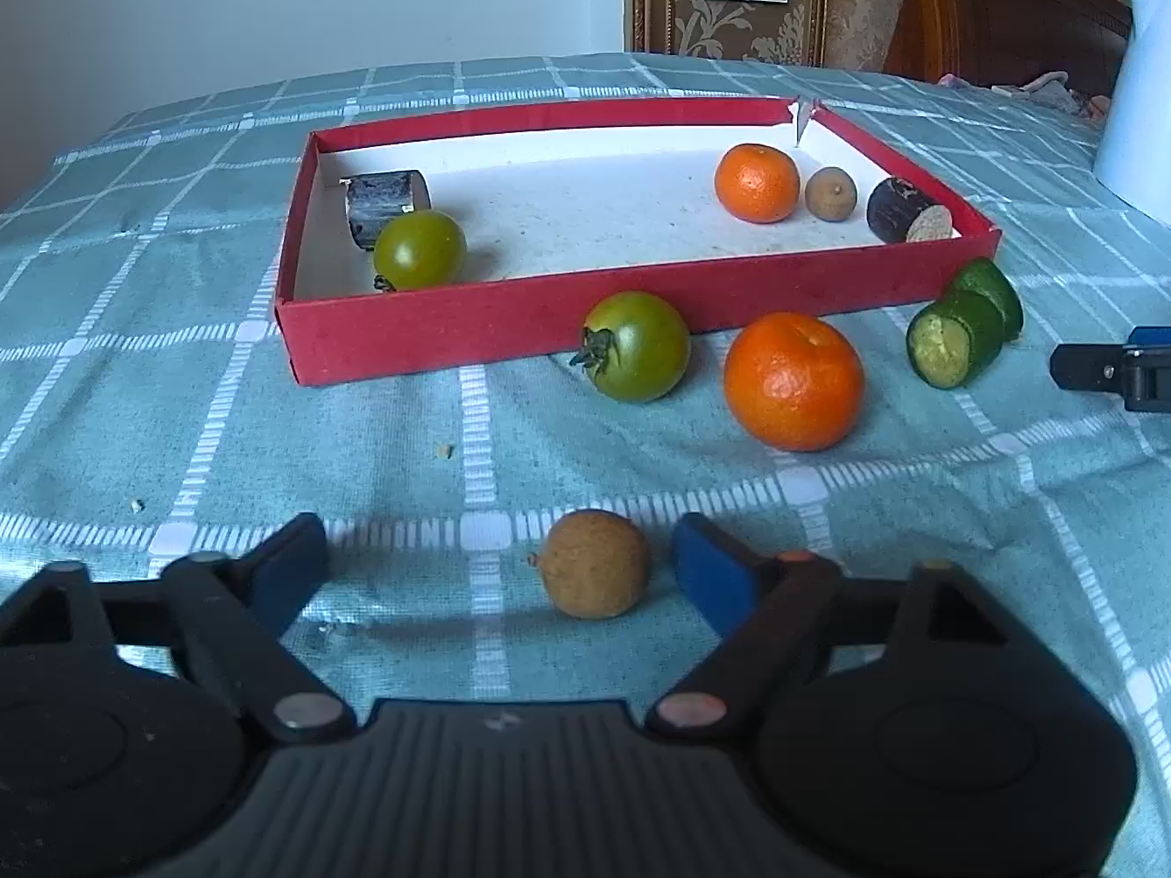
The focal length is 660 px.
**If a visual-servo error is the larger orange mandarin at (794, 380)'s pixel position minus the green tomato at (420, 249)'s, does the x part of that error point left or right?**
Right

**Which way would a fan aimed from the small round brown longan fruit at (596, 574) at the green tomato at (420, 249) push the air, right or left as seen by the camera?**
Left

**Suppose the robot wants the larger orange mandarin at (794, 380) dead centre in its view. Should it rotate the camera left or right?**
Right

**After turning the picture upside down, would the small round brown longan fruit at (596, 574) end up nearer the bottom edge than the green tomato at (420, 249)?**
No

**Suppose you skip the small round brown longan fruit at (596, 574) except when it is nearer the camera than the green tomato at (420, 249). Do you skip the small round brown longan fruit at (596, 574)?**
No

